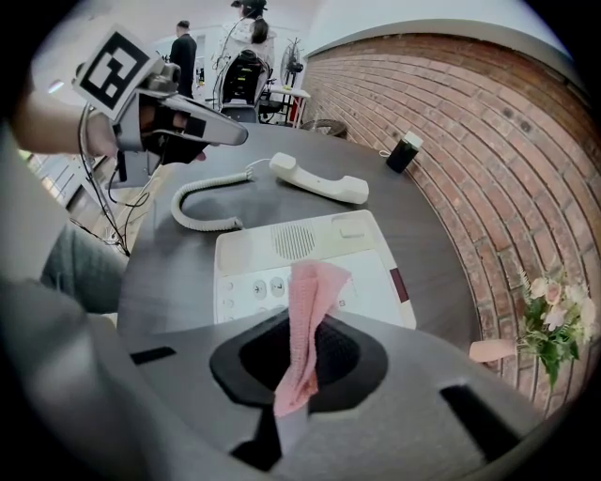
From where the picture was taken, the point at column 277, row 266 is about one hundred forty-nine millimetres away.
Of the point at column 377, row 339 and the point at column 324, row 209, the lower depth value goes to the point at column 377, row 339.
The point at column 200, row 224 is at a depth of one hundred eighty millimetres.
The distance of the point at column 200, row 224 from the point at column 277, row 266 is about one hundred thirty-five millimetres.
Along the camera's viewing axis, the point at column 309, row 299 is eighty-seven millimetres out.
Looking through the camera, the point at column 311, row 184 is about two hundred seventy-two millimetres away.
